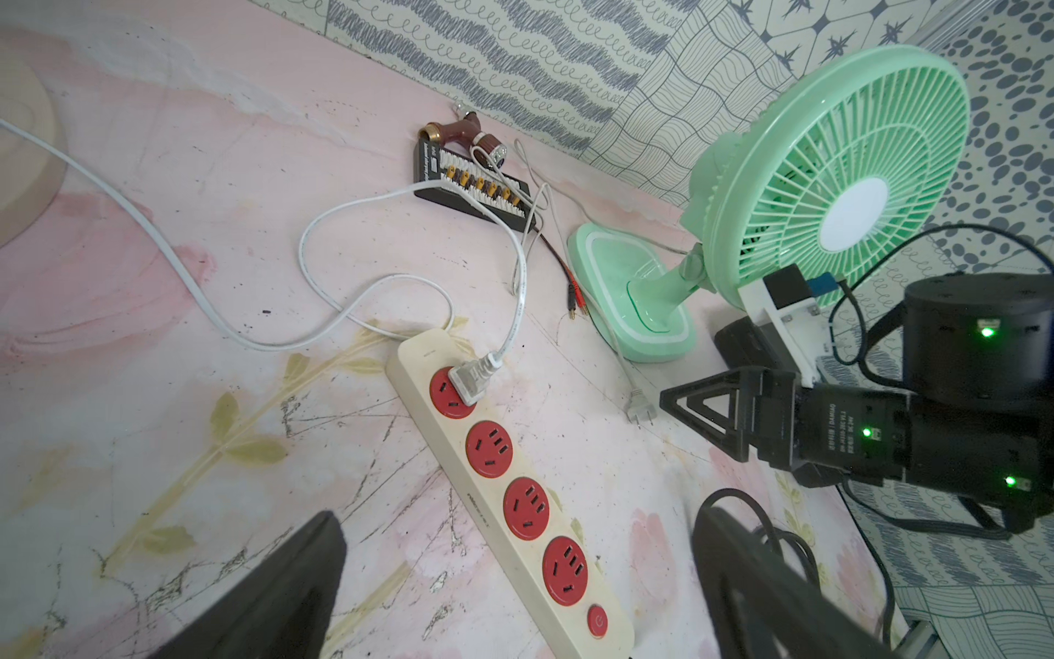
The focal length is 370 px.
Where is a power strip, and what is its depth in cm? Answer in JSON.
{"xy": [561, 586], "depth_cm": 24.2}
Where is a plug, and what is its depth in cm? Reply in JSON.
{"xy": [470, 376], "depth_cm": 25.4}
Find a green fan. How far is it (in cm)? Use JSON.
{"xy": [814, 190], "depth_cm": 28.4}
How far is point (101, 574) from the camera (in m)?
0.165
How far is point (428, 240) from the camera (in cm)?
36.3
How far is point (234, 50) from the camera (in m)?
0.344
